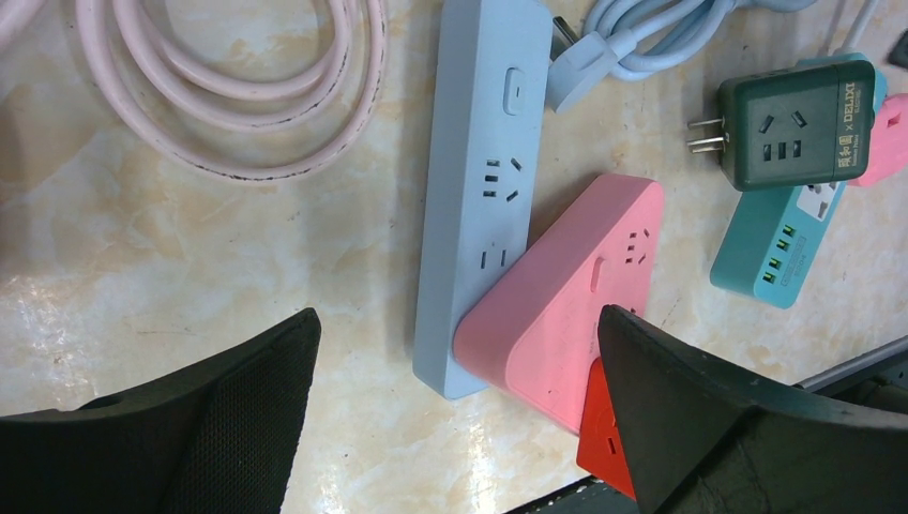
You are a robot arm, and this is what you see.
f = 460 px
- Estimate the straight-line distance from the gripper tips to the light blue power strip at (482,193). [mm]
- about 65 mm
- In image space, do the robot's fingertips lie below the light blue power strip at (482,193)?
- yes
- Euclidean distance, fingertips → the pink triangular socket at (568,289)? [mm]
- about 65 mm
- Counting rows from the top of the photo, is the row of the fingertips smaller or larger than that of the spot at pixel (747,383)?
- smaller
